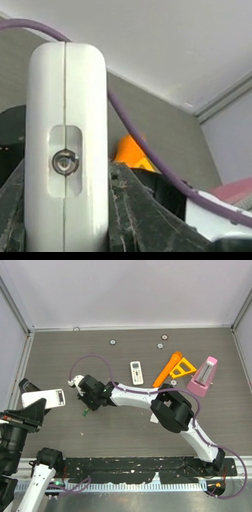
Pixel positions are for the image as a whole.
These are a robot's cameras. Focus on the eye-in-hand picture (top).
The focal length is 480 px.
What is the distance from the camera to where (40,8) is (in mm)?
894

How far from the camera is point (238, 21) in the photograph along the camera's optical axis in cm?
104.2

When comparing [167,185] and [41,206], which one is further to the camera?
[167,185]

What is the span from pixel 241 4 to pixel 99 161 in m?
0.973

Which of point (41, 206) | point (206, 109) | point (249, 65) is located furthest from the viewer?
point (206, 109)

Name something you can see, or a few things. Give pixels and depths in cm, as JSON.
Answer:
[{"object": "remote", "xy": [66, 122], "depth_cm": 9.8}]

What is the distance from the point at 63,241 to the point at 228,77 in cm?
112.2

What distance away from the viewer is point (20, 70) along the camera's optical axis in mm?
799

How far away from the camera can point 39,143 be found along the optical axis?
98mm

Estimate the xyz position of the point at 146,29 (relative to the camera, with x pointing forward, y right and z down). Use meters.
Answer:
(0.999, 0.039, -0.199)

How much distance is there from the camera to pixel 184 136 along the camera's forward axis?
43.87 inches

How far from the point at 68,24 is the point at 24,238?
2.865 feet

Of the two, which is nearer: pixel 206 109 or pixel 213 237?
pixel 213 237

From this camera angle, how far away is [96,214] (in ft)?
0.318

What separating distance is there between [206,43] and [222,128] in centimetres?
24.2

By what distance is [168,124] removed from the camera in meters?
1.092

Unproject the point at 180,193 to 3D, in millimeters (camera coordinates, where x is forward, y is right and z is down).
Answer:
(382, 41, 52)

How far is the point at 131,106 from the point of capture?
101.2 cm
